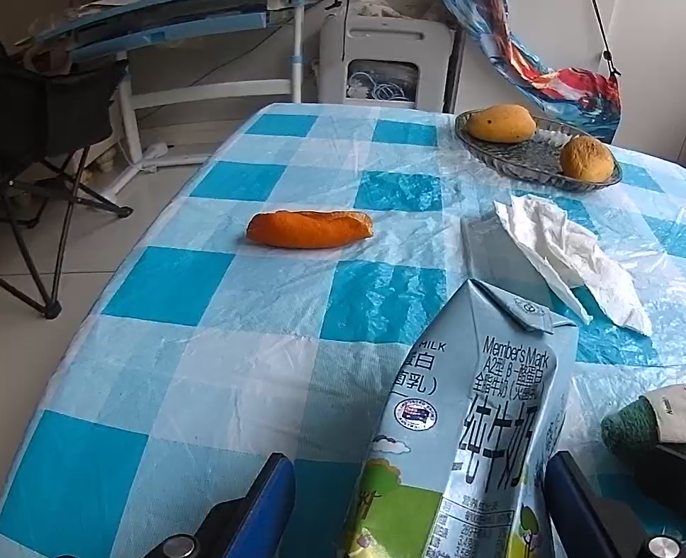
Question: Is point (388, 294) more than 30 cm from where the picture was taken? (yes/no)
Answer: no

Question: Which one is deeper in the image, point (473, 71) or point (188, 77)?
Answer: point (188, 77)

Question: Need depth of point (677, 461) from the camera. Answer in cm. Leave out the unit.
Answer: 9.5

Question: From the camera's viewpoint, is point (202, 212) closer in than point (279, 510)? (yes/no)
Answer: no

